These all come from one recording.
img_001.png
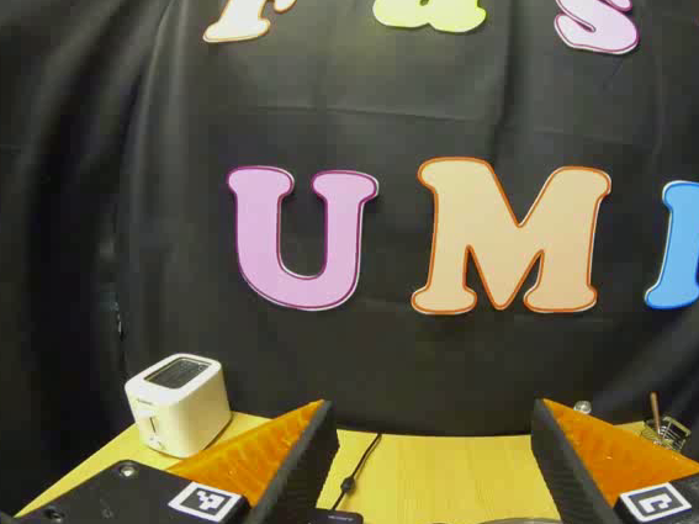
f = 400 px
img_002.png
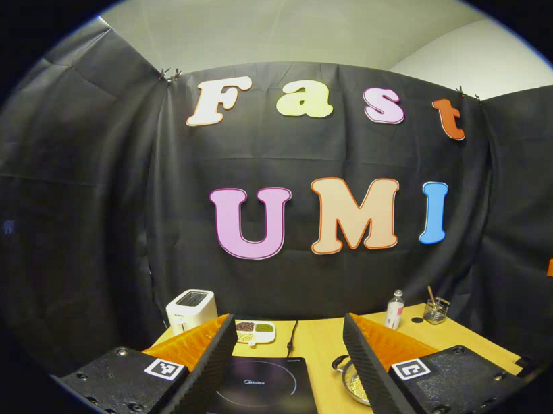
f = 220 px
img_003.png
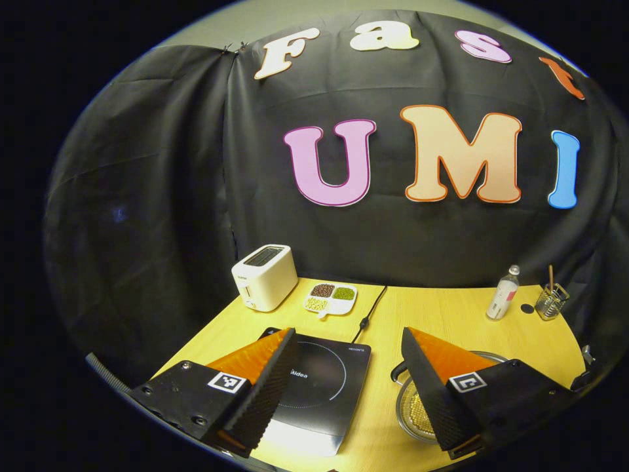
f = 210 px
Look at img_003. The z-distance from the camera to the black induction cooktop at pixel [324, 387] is 29.4 cm.
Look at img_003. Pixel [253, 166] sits 68.6 cm from the camera.
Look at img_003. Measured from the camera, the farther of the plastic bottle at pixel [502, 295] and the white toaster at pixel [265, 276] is the white toaster.
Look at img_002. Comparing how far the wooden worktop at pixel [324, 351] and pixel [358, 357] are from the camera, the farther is the wooden worktop at pixel [324, 351].
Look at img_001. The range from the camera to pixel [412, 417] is 71.9 cm.
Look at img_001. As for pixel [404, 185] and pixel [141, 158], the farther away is pixel [141, 158].
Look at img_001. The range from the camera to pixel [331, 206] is 68.2 cm.
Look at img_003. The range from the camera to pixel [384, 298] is 59.4 cm.
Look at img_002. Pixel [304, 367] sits 40.7 cm from the camera.
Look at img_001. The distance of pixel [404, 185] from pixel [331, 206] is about 13.5 cm.
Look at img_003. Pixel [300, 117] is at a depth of 55.1 cm.
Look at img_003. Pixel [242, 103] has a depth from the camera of 61.3 cm.
